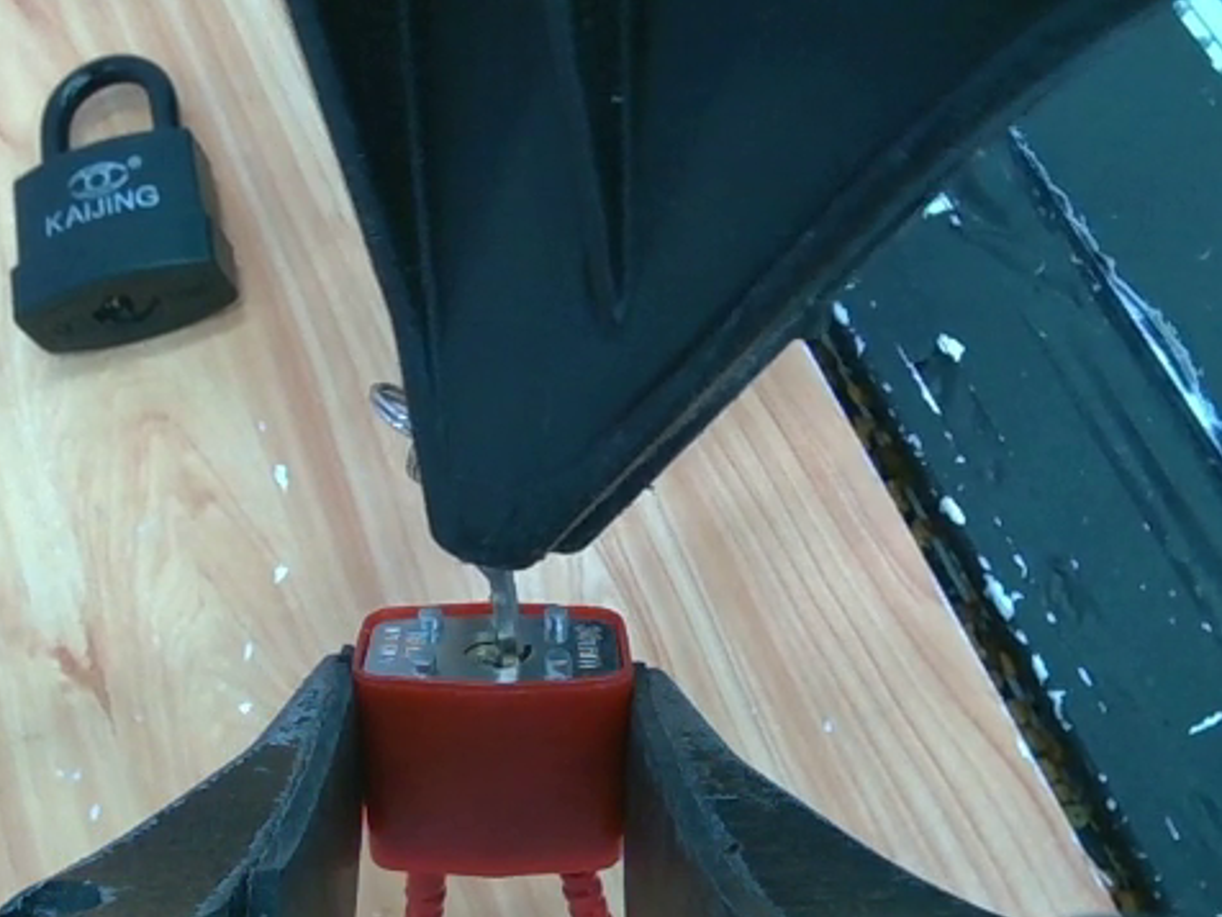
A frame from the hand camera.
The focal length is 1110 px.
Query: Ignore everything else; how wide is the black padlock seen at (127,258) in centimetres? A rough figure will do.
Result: 5 centimetres
